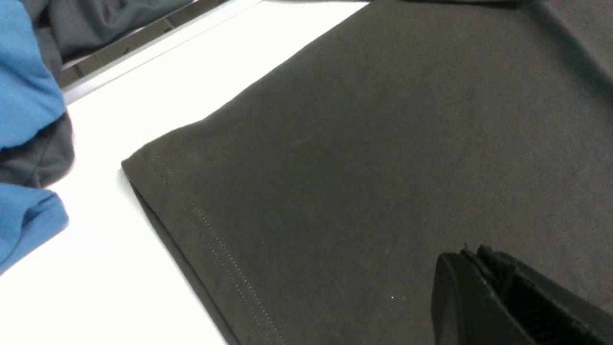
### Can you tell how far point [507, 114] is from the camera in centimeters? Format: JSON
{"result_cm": 30.5}

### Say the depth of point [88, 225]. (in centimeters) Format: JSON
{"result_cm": 26.0}

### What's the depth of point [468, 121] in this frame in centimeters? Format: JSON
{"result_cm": 30.0}

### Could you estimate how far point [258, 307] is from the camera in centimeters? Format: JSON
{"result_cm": 25.8}

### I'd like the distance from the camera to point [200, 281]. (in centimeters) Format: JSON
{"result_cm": 26.0}

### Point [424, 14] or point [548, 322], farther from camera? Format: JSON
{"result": "point [424, 14]"}

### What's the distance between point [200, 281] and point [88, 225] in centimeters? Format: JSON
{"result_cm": 7.5}

